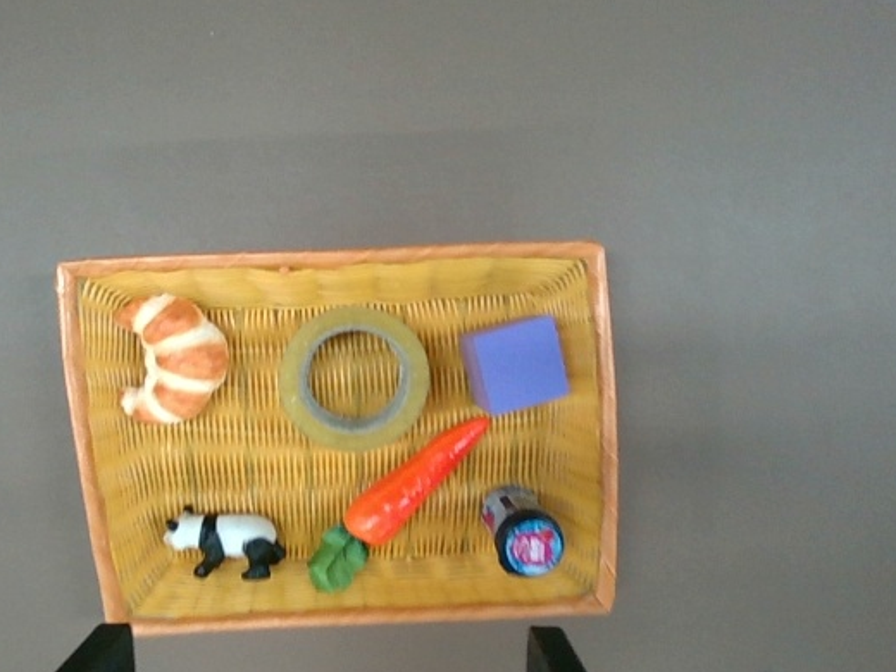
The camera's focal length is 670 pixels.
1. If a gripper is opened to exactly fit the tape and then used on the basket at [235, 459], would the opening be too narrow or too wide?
too narrow
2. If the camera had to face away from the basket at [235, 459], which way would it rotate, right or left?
right
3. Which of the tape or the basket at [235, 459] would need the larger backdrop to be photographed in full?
the basket
